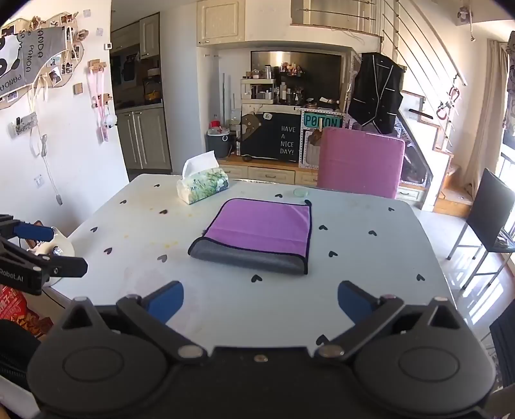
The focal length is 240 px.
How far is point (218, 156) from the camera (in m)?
2.533
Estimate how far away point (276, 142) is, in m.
2.306
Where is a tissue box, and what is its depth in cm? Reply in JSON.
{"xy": [202, 184], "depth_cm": 80.9}
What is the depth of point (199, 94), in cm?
208.4
